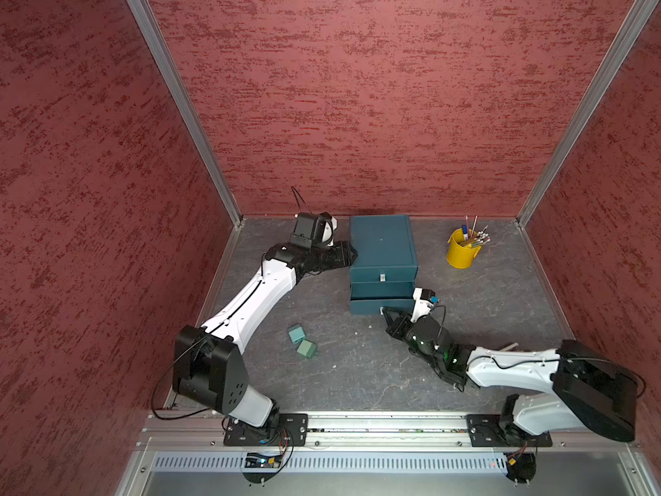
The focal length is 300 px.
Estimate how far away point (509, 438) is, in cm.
66.3
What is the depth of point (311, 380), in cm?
83.2
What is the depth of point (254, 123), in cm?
95.4
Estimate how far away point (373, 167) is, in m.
1.081
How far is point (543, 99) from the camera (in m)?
0.897
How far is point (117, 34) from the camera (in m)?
0.677
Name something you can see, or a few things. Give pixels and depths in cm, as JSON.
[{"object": "upper teal drawer", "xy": [366, 274], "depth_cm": 82.8}, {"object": "pens in cup", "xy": [476, 237], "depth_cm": 94.9}]
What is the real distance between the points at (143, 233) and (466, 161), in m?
1.004
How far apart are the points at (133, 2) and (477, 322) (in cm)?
123.8
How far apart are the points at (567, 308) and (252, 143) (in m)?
1.201
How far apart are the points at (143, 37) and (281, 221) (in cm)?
66.5
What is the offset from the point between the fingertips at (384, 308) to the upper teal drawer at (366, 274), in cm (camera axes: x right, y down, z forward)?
-5.0, -9.4, 0.2
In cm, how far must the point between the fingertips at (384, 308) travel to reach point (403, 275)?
10.5
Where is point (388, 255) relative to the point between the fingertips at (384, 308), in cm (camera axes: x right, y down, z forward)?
1.1, -14.7, 0.8
